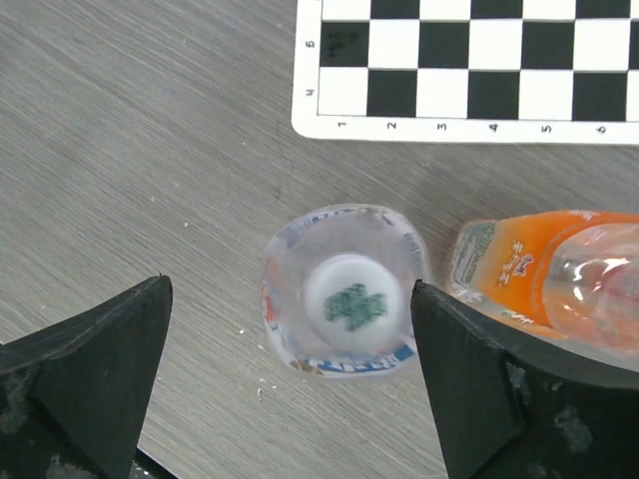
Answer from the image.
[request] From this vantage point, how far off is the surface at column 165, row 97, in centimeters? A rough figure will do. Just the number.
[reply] 34
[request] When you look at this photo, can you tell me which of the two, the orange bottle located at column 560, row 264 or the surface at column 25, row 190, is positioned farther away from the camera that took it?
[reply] surface at column 25, row 190
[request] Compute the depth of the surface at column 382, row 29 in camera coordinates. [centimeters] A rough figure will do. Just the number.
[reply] 33
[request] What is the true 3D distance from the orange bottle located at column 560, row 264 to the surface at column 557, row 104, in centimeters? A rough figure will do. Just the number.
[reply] 20
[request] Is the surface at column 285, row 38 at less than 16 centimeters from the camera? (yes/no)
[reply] No.
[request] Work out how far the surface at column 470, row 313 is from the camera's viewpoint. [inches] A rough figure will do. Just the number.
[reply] 4
